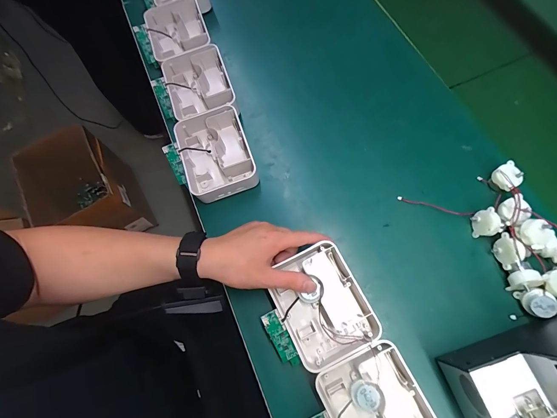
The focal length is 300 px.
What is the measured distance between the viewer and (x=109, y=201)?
0.98 metres

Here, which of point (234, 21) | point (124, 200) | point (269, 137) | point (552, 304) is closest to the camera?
point (552, 304)

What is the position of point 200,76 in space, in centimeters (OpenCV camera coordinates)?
(-12.4, -21.0, 47.3)

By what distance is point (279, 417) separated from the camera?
35.0 centimetres

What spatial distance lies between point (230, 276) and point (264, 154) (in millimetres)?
210

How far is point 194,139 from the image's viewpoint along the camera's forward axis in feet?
1.53

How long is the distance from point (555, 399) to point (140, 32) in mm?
717

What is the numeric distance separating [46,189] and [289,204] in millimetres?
1232

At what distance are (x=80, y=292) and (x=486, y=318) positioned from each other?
19.42 inches

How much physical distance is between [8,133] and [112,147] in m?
0.56

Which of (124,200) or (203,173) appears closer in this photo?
(203,173)

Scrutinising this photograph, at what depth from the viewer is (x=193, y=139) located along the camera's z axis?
1.530 ft

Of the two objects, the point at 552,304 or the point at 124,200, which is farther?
the point at 124,200

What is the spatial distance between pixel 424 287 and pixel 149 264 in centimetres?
34.6

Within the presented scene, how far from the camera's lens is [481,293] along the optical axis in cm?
37.8

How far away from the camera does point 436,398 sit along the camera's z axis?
337mm

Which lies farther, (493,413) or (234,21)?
(234,21)

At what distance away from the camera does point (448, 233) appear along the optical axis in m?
0.40

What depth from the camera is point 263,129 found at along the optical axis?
0.48 meters

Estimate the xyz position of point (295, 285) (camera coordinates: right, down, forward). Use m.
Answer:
(0.020, 0.090, 0.350)

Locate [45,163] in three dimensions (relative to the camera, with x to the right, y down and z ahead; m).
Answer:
(-0.887, -0.173, 1.137)

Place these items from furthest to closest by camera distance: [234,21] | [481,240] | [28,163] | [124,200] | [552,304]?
[28,163], [124,200], [234,21], [481,240], [552,304]

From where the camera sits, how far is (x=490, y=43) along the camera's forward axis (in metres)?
0.80
